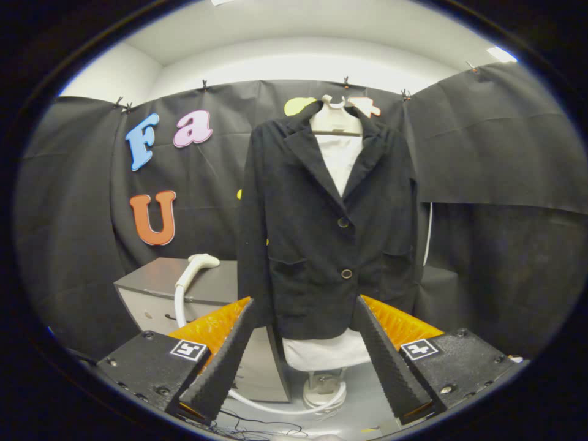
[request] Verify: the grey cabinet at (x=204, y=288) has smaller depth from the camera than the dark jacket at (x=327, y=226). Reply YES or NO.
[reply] NO
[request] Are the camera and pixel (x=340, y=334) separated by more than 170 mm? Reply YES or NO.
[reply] YES
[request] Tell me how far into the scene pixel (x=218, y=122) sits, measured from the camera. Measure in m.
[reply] ~0.787 m
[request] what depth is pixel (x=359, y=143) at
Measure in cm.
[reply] ~41.6 cm
